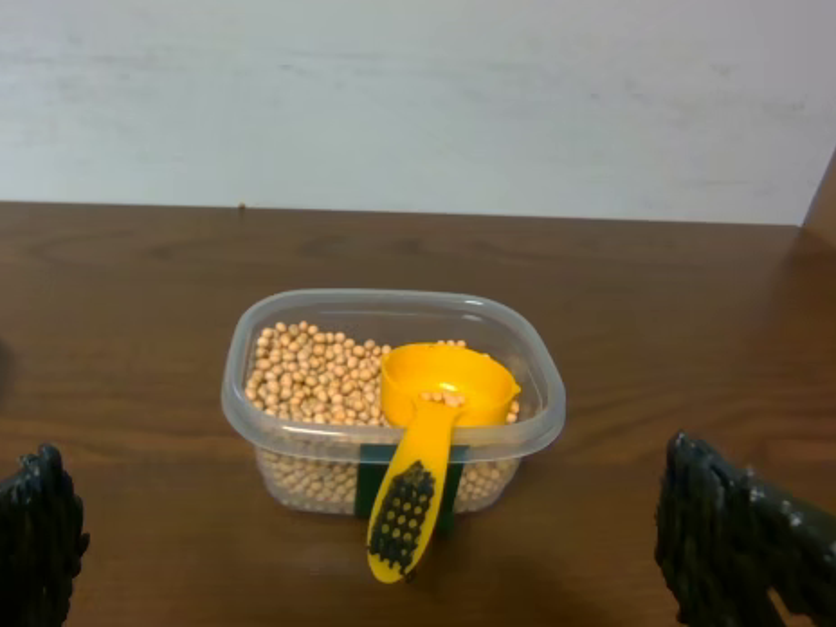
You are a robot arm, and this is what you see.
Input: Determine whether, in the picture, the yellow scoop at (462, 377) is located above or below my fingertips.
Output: The yellow scoop at (462, 377) appears above the fingertips in the picture.
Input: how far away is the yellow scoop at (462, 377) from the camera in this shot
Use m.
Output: That's 0.304 metres.
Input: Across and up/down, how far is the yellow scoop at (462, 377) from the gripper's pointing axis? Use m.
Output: It's 0.055 metres to the right and 0.092 metres down in the gripper's frame.
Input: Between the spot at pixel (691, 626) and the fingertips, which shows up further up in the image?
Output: The fingertips are further up in the image.
